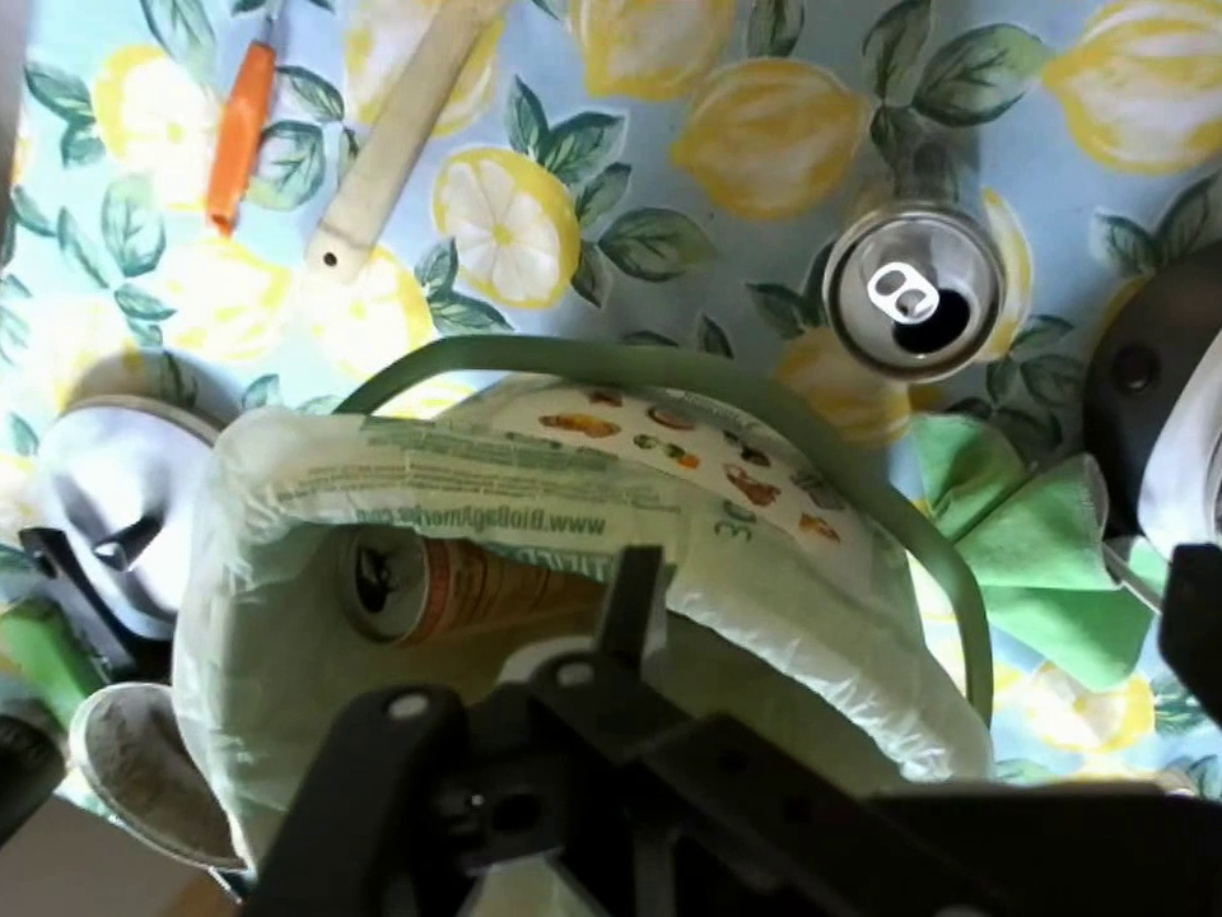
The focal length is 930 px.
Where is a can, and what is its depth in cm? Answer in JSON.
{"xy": [428, 587], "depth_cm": 34.4}
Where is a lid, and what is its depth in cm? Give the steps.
Location: (915, 263)
Edge pixels: (873, 369), (953, 209)
Apparent size = sqrt((953 - 873)^2 + (369 - 209)^2) = 179 px
Real size: about 5.2 cm
Depth = focal length * real size / apparent size = 930 * 5.2 / 179 = 27.0 cm
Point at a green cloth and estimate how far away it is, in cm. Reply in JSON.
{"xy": [1022, 524], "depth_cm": 42.6}
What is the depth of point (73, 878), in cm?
128.5
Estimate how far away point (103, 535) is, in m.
0.58
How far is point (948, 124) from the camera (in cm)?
39.3
